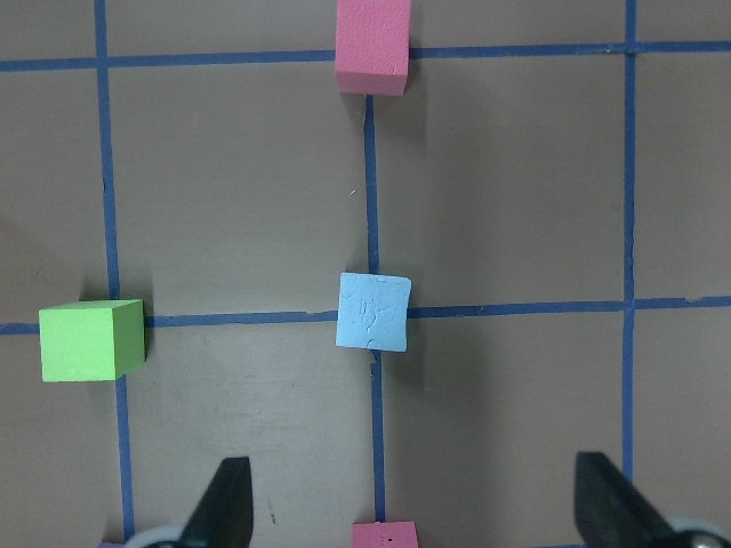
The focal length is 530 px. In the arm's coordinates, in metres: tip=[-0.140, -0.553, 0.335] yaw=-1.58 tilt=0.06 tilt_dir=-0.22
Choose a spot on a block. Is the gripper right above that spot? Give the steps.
Block: pixel (371, 34)
Spot straight below the gripper: (379, 324)
Offset right in the picture ≈ -0.004 m
Offset up in the picture ≈ 0.245 m
Picture right, in the arm's axes = (cos(yaw), sin(yaw)) = (cos(-1.58), sin(-1.58)) = (-0.009, -1.000)
Picture up, in the arm's axes = (-sin(yaw), cos(yaw)) = (1.000, -0.009)
Move = offset right × picture right + offset up × picture up = -0.004 × (-0.009, -1.000) + 0.245 × (1.000, -0.009) = (0.245, 0.002) m
Target = tip + move = (-0.140, -0.553) + (0.245, 0.002) = (0.105, -0.551) m
Distance to move = √(0.245² + 0.002²) = 0.245 m
Lined up (within 0.02 m)? 0.245 ≥ 0.02, so no
